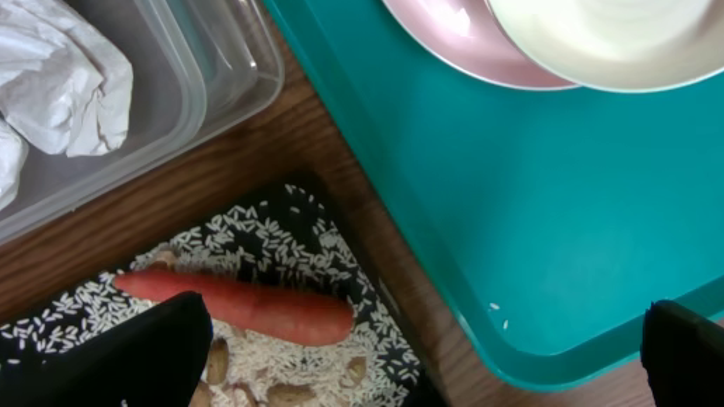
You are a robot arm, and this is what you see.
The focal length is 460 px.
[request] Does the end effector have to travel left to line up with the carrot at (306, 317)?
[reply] yes
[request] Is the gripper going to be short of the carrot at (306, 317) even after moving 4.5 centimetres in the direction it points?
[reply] yes
